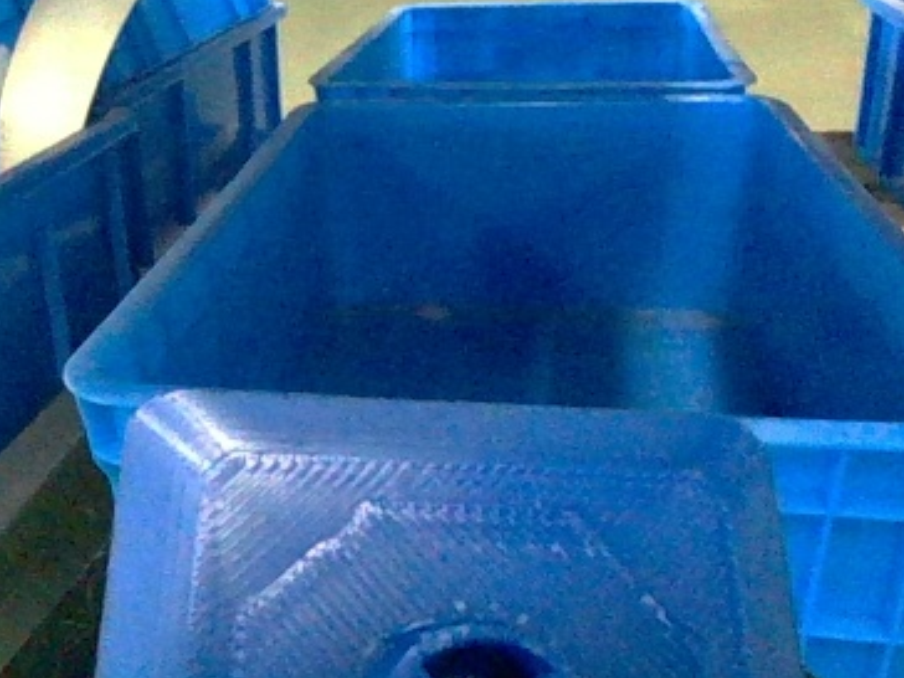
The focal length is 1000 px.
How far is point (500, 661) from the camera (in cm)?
6.1
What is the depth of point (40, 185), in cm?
62.4
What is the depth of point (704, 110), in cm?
66.8
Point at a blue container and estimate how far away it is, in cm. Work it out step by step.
Pixel: (425, 644)
Edges: (103, 640), (793, 640)
Span in the image = 793 − 103 = 690 px
Physical span ≈ 4.3 cm
Depth = focal length × physical span ÷ span in the image = 1000 × 4.3 ÷ 690 = 6.2 cm
